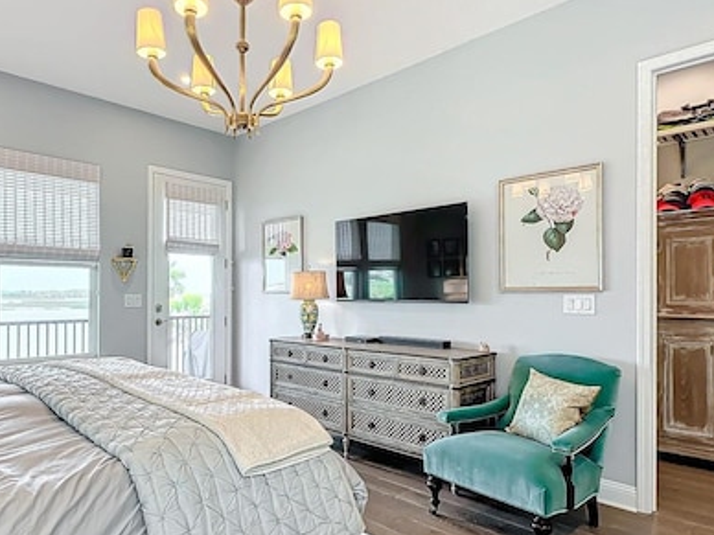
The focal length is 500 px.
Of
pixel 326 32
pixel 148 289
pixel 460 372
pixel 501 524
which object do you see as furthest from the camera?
pixel 148 289

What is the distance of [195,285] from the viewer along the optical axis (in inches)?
195

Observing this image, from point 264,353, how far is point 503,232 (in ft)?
8.75

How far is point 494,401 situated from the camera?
10.3 ft

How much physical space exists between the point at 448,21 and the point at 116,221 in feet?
10.2

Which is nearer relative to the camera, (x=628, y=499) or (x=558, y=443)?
(x=558, y=443)

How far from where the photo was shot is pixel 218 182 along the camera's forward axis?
518cm

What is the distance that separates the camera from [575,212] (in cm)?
324

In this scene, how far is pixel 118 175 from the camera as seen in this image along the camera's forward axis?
4.32 metres

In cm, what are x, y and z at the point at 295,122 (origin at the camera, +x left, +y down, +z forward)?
(63, -139, 485)

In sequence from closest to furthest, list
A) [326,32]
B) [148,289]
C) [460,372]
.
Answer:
[326,32] < [460,372] < [148,289]

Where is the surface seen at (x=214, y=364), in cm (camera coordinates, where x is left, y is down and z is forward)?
(152, 103, 503)

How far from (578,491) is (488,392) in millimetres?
973

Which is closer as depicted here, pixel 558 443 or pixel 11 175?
pixel 558 443

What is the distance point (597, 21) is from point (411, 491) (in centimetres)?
300

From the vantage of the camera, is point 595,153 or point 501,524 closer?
point 501,524

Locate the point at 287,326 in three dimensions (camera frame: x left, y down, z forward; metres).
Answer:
(0.70, 0.58, 4.81)

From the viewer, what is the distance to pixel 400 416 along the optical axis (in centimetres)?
337

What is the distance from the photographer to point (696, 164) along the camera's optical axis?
4.26m

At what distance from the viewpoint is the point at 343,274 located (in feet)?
14.1

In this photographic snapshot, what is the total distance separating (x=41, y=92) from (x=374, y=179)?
2837 millimetres

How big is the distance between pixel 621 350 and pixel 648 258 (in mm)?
529

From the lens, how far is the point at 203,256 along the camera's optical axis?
5062mm
